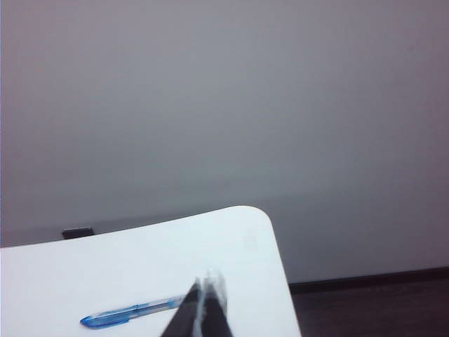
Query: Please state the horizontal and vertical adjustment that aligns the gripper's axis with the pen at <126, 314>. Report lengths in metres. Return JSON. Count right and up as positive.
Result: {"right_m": -0.115, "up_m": -0.264}
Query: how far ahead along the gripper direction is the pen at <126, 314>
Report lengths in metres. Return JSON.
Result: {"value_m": 0.168}
